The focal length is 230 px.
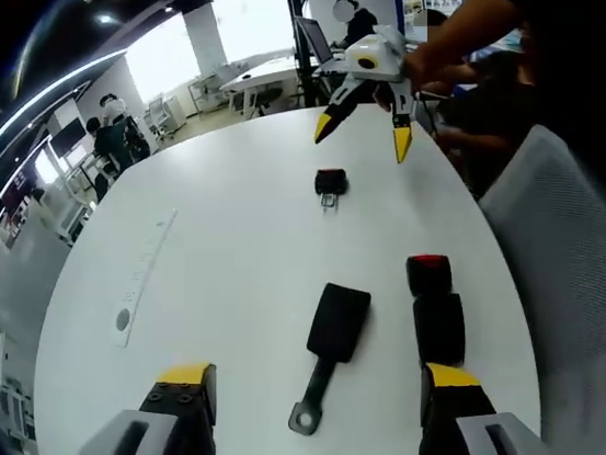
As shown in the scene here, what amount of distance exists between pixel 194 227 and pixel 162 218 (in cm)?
11.6

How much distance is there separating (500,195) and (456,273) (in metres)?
0.165

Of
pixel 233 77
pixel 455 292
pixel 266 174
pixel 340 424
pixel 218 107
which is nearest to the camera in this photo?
pixel 340 424

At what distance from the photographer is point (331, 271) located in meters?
0.281

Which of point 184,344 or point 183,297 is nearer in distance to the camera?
point 184,344

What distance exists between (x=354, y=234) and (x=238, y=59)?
488.0 centimetres

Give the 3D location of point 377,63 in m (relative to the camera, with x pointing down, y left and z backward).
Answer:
(-0.224, -0.094, -0.242)

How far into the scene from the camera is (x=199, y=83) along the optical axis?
377.7 cm

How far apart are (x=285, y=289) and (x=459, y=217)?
0.280 m

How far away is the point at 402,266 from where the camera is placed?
266mm

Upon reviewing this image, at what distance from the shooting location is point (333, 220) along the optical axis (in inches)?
13.20

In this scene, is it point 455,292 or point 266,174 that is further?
point 266,174

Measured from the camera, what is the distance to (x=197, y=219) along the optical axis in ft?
1.318

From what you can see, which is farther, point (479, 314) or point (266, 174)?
point (266, 174)

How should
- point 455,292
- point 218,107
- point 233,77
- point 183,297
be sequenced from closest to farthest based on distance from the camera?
point 455,292, point 183,297, point 233,77, point 218,107

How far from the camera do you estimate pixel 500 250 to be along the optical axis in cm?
24.7

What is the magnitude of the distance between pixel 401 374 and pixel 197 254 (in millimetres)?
329

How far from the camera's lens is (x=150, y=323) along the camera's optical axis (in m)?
0.272

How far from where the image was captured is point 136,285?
0.327m

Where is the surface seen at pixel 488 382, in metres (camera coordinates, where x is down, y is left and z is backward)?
(0.161, -0.201, -0.147)

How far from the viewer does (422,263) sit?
232mm

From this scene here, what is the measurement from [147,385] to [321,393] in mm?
241

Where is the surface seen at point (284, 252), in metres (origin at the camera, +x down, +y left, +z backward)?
(0.034, 0.025, -0.314)
